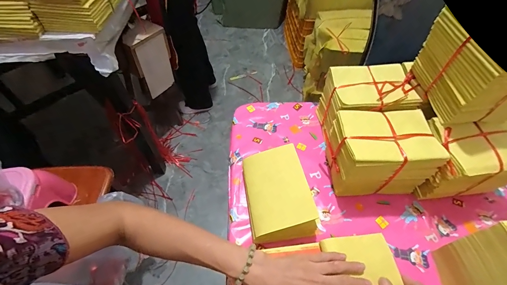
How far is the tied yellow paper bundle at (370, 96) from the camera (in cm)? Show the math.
Endpoints: (317, 110), (416, 84)
Physical span: about 23.8 cm
Span in the image = sqrt((416 - 317)^2 + (110 - 84)^2) = 102 px
Focal length: about 250 px
Distance from the camera = focal length * physical span / span in the image = 250 * 23.8 / 102 = 58.3 cm
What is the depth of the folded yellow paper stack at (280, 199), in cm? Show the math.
Endpoints: (273, 148), (287, 240)
Physical span: about 18.2 cm
Span in the image = sqrt((287 - 273)^2 + (240 - 148)^2) = 93 px
Distance from the camera = focal length * physical span / span in the image = 250 * 18.2 / 93 = 48.9 cm
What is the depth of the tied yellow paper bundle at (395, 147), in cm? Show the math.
Endpoints: (325, 152), (448, 153)
Physical span: about 24.9 cm
Span in the image = sqrt((448 - 325)^2 + (153 - 152)^2) = 123 px
Distance from the camera = focal length * physical span / span in the image = 250 * 24.9 / 123 = 50.6 cm
